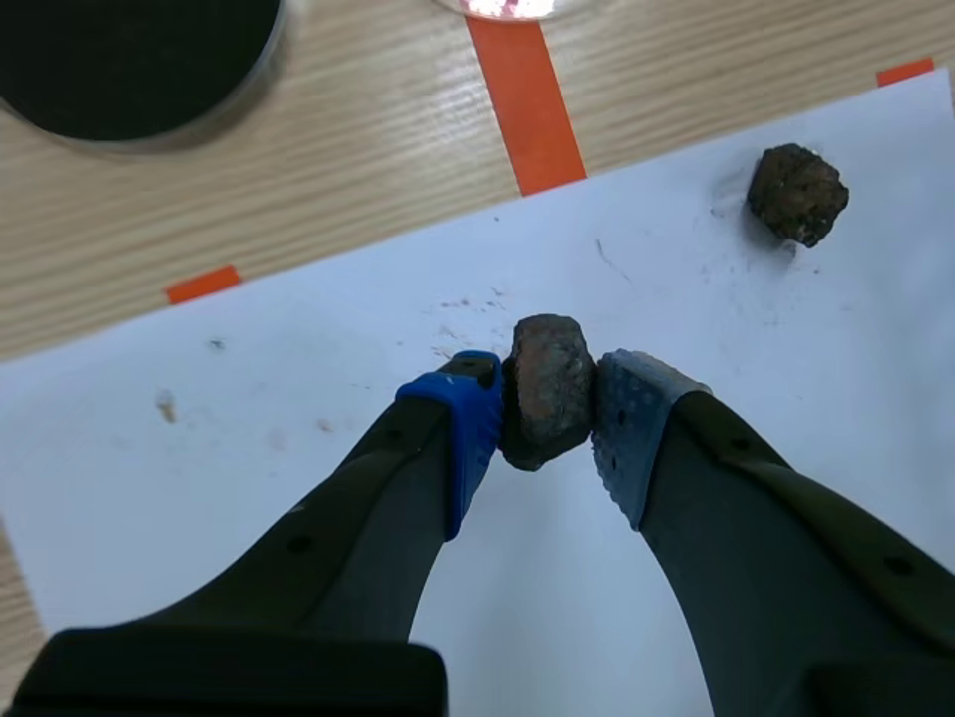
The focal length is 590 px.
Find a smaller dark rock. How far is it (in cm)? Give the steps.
Position in the image: (797, 191)
Edge pixels: (755, 169), (834, 220)
Size in pixels = √((834 - 755)² + (220 - 169)²) = 94 px
Real size ≈ 2.6 cm
Distance = focal length × real size / size in pixels = 590 × 2.6 / 94 = 16.3 cm
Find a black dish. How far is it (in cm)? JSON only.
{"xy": [135, 60], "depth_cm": 14.8}
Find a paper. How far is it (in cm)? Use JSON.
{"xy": [269, 478], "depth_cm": 16.1}
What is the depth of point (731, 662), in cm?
9.1
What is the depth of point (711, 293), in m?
0.174
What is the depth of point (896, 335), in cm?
18.1
